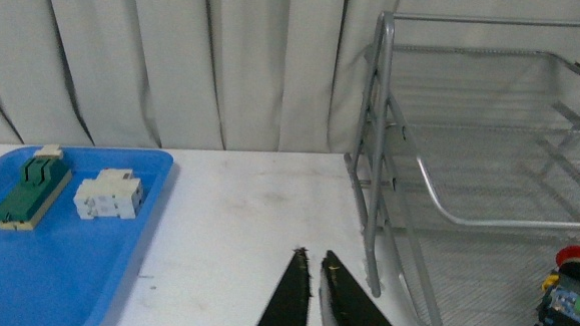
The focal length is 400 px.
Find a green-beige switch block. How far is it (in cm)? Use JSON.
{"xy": [31, 191], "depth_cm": 53.0}
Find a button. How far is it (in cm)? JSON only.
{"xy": [568, 296], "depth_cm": 28.6}
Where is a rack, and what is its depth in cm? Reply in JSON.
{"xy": [382, 149], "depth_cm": 43.5}
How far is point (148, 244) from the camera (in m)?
0.49
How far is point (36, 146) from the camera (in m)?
0.63
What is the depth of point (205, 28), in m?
0.55
